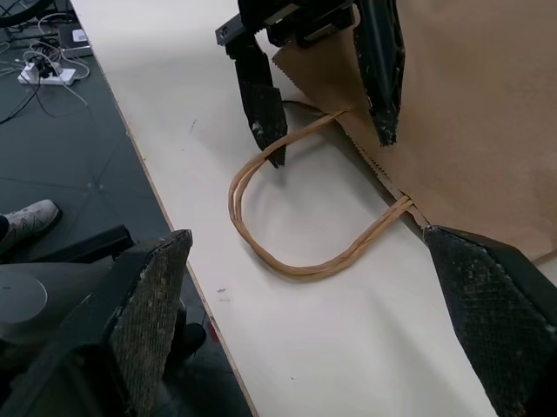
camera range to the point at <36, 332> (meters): 0.315
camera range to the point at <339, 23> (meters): 0.181
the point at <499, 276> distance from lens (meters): 0.069
